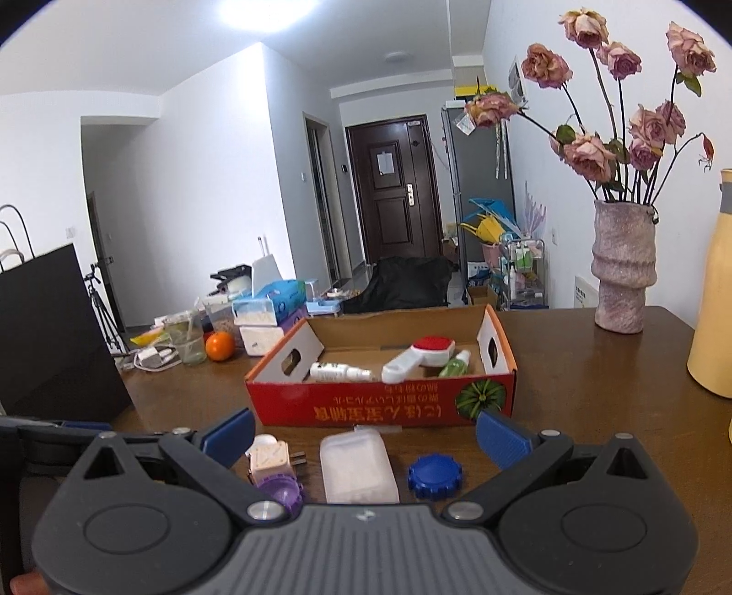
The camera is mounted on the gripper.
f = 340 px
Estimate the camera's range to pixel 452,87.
3.69 m.

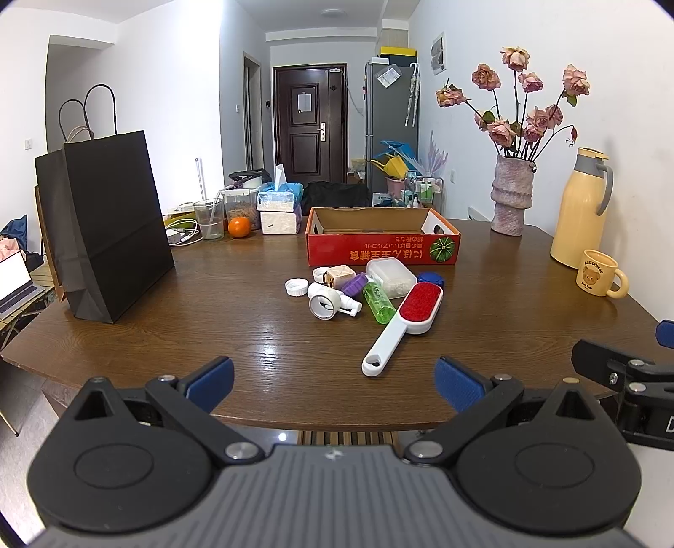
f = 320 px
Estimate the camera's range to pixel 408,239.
0.63 m.

